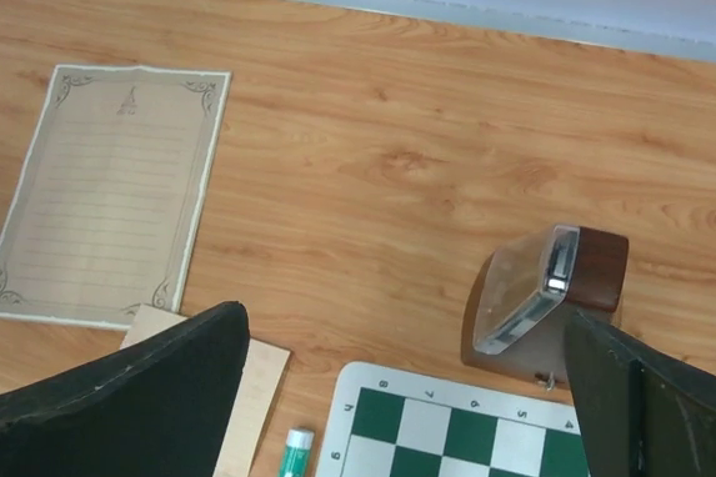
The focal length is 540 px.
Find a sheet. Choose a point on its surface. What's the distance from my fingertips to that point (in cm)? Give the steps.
Where the fingertips would meet: at (402, 316), depth ≈ 14.9 cm
Sheet: at (96, 239), depth ≈ 47.9 cm
Ahead = object depth - fingertip depth = 47.9 - 14.9 = 33.0 cm
Right of the fingertips ≈ -28.9 cm
Down from the fingertips ≈ -2.9 cm
Straight-line distance = sqrt(ahead^2 + right^2 + down^2) = sqrt(33.0^2 + (-28.9)^2 + (-2.9)^2) = 44.0 cm
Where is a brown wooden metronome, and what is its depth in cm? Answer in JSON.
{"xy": [552, 274], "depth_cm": 24.8}
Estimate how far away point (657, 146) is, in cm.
47.2
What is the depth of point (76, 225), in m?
0.484
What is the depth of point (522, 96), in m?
0.494
